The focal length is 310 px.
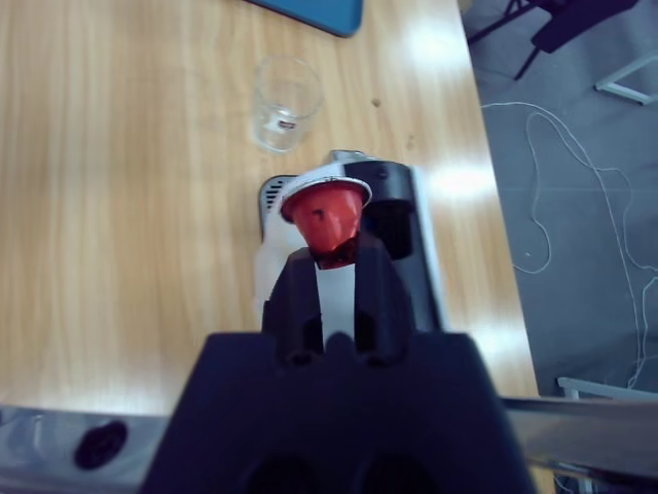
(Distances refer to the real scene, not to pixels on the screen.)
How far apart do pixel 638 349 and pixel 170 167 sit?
8.775 feet

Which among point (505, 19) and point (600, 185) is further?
point (600, 185)

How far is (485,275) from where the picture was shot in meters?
0.49

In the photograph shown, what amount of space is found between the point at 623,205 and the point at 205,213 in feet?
8.97

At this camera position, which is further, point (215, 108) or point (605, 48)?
point (605, 48)

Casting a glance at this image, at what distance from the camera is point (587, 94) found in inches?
83.07

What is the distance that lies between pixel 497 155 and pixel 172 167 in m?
1.74

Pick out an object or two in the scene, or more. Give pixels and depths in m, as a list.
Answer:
- red capsule (328, 218): 0.109 m

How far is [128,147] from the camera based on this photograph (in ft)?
1.07

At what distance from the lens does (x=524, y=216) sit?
165.2cm

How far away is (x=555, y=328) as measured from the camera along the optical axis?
160.9 centimetres

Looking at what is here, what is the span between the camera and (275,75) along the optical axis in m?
0.40

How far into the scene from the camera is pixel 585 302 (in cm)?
173.6

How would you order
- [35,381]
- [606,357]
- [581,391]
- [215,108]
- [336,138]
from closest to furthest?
[35,381] < [215,108] < [336,138] < [581,391] < [606,357]

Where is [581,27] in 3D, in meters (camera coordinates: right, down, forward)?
(1.080, -1.037, 1.297)

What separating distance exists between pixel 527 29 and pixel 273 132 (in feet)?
8.24

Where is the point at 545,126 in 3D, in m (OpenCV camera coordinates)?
(1.275, -0.830, 1.858)

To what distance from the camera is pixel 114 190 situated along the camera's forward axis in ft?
1.03
